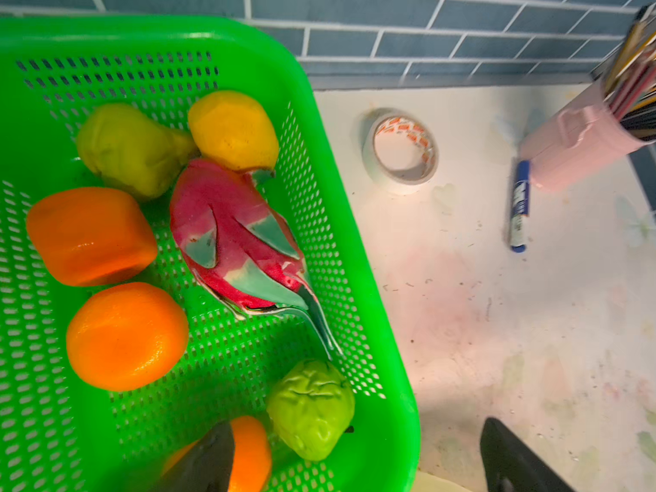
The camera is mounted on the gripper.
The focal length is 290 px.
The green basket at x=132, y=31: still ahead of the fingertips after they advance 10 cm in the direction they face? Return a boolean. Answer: true
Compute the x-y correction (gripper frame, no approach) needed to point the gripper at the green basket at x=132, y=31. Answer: left by 16.1 cm, then up by 13.7 cm
